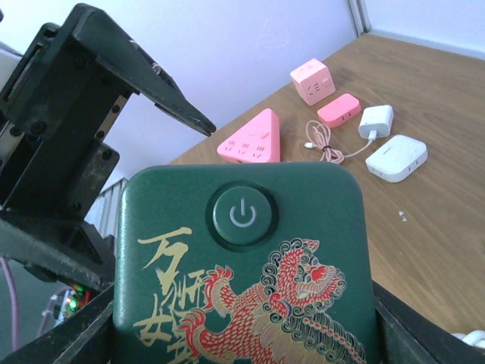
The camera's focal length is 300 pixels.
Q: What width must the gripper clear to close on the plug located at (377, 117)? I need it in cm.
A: 4.5 centimetres
